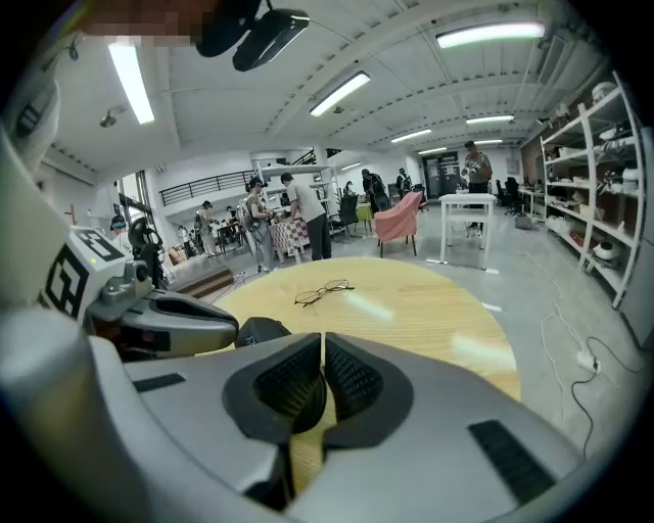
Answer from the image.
Question: So how far away from us is the surface at (435, 229) in this picture? Tell me briefly.
Answer: Along the camera's viewing axis, the surface at (435, 229) is 2.9 m out.

Question: So how far away from us is the surface at (259, 181) in this picture? Tell me briefly.
Answer: Along the camera's viewing axis, the surface at (259, 181) is 2.2 m out.

Question: So how far away from us is the surface at (264, 216) in this picture? Tell me briefly.
Answer: Along the camera's viewing axis, the surface at (264, 216) is 2.2 m out.

